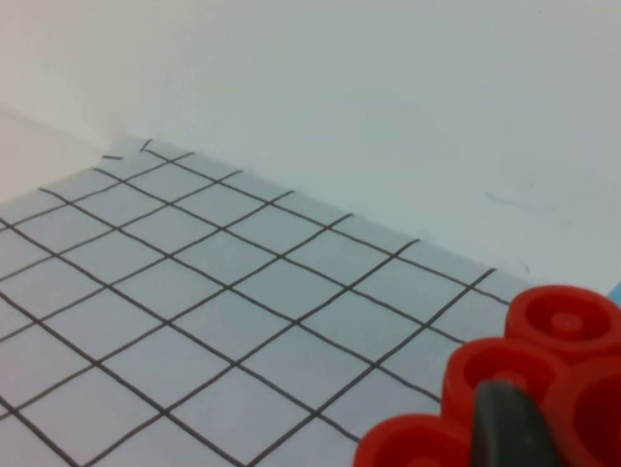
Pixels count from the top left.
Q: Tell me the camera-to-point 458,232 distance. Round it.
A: ~38 cm
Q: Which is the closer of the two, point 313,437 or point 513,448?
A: point 513,448
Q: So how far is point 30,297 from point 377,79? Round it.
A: ~20 cm
